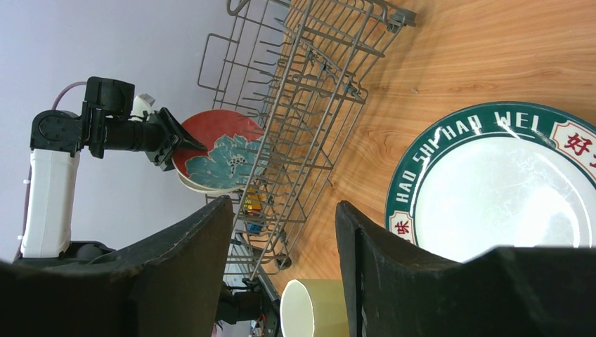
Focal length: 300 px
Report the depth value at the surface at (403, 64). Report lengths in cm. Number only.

41.0

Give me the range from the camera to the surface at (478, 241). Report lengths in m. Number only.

0.256

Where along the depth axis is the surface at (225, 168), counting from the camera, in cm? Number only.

64.3

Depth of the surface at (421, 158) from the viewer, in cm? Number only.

30.2

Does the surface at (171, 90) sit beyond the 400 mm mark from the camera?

yes

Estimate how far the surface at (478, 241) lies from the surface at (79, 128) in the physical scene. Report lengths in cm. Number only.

56.3

